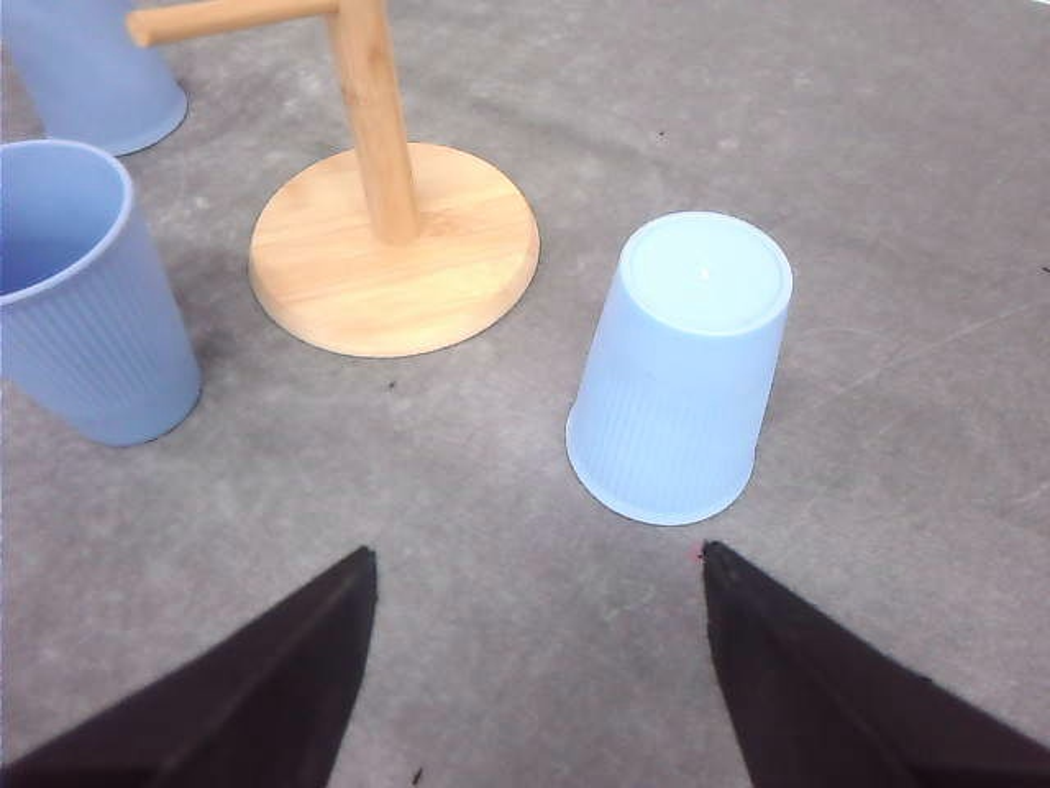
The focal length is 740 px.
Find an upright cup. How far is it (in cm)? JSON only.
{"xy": [74, 296], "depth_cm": 24.8}
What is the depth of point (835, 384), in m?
0.353
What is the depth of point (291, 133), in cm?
45.5
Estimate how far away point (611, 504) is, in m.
0.312
